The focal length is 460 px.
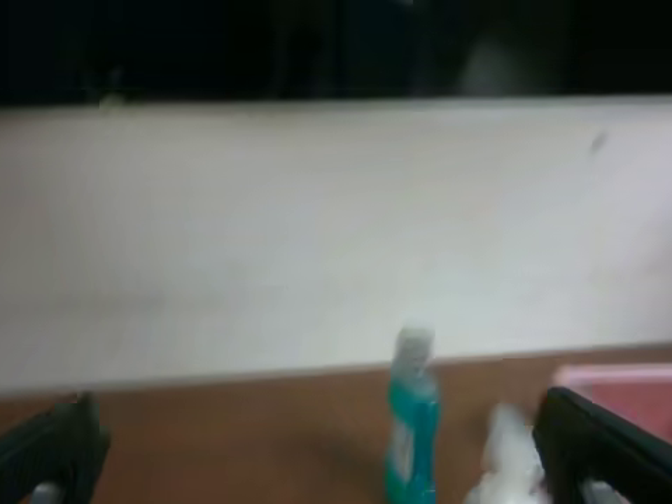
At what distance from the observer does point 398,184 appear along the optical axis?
2.116ft

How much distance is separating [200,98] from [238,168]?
10.0 cm

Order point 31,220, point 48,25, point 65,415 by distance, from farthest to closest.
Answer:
1. point 31,220
2. point 48,25
3. point 65,415

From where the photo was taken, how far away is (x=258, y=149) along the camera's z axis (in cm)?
60.9

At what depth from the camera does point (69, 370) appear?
25.79 inches

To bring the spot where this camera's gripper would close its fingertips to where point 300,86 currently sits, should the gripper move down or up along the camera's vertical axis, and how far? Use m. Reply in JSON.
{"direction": "up", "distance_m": 0.249}

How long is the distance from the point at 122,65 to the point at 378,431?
554mm

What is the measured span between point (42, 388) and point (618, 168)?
912 millimetres

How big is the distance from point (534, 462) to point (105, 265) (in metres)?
0.571

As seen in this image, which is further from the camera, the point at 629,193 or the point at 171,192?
the point at 629,193

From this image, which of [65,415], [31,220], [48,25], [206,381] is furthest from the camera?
[206,381]

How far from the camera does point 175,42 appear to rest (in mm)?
556

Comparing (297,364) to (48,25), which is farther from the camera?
(297,364)

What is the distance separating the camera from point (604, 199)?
68.8cm

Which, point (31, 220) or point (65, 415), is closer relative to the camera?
point (65, 415)

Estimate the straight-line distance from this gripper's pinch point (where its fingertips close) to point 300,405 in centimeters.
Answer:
55.1

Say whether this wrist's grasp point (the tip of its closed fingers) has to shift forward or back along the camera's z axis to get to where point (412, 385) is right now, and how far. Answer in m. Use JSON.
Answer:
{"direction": "forward", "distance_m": 0.313}

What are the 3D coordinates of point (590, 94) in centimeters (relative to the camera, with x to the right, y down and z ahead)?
(35.6, -22.1, 64.2)

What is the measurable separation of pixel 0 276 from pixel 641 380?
0.815 meters

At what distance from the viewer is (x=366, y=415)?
0.593 m

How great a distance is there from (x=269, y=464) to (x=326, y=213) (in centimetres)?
32.9

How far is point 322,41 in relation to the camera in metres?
0.577

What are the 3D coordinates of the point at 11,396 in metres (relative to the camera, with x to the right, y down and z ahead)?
(-0.469, 0.210, 0.639)

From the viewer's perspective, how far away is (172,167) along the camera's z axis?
601 mm

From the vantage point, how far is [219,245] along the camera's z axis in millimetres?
636

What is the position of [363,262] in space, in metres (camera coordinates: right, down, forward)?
(0.039, 0.015, 0.668)

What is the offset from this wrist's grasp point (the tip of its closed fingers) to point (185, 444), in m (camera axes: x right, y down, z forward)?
(-0.178, 0.198, 0.444)
